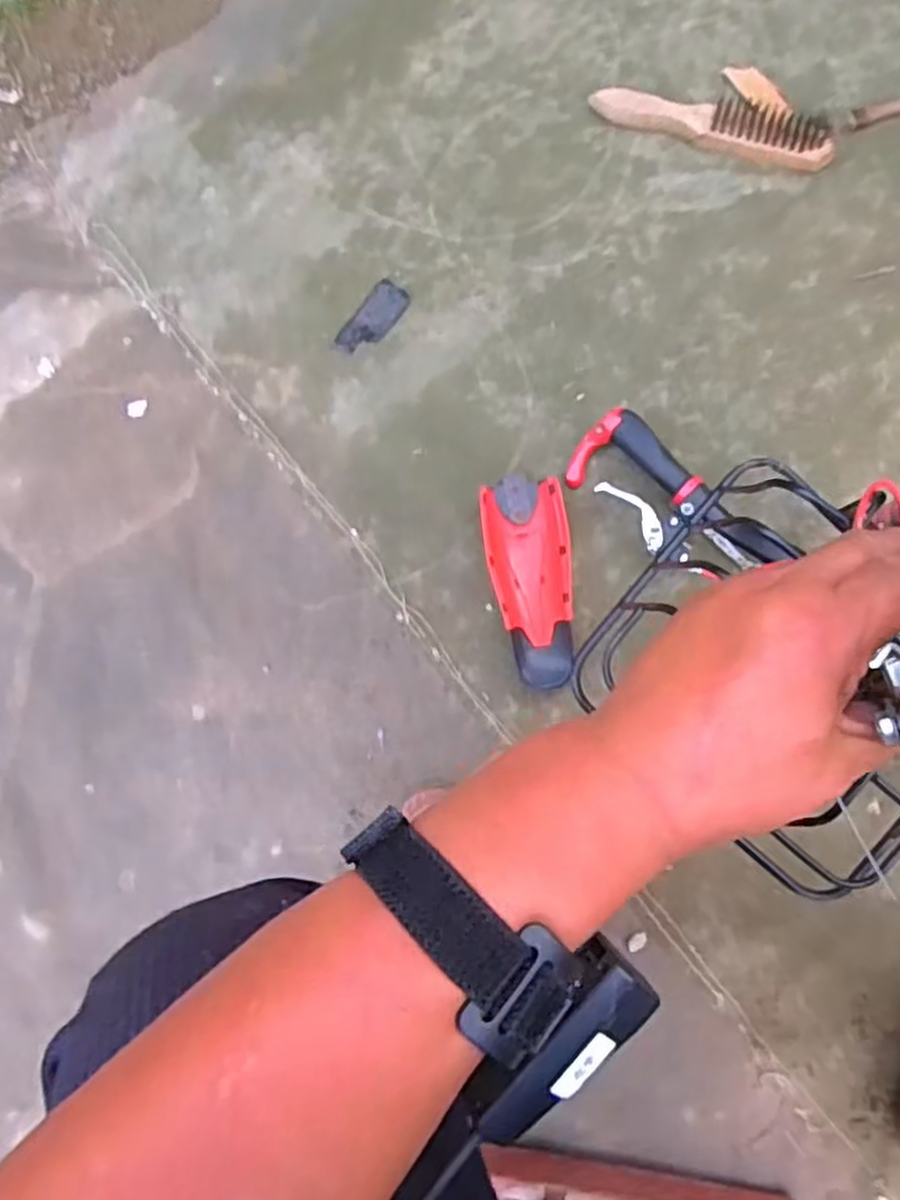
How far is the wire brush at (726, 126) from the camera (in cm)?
83.0
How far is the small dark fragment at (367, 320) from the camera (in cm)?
78.9
